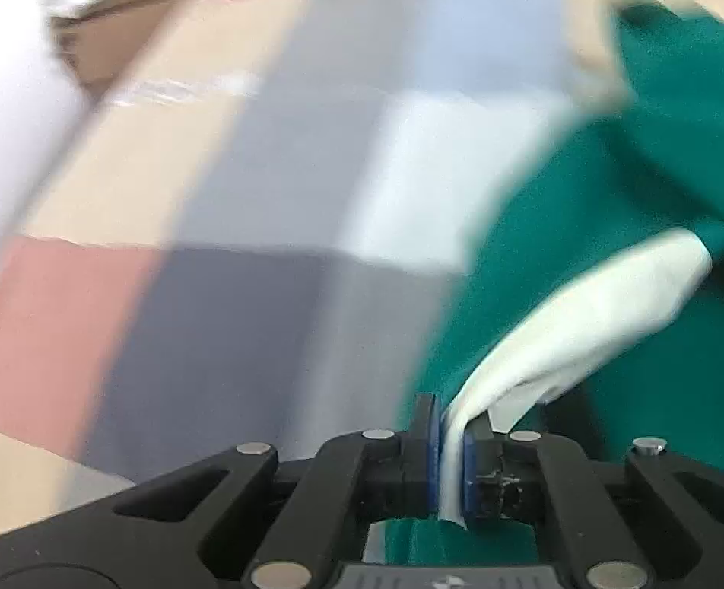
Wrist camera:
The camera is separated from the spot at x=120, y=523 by 7 cm.
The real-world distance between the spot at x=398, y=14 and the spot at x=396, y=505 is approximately 61 cm.
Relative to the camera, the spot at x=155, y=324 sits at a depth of 39 cm.
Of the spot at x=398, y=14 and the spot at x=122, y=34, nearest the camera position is the spot at x=398, y=14.
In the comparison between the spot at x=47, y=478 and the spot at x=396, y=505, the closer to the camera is the spot at x=396, y=505.
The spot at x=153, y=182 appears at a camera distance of 50 cm.
